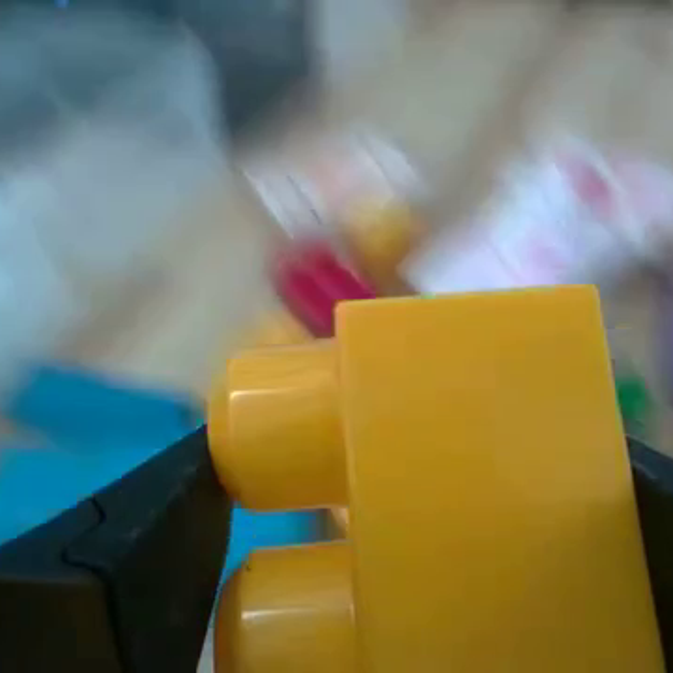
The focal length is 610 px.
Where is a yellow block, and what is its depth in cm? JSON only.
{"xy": [477, 488], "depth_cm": 7.6}
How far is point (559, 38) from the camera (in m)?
0.50
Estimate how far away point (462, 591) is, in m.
0.07
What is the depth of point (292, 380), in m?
0.09
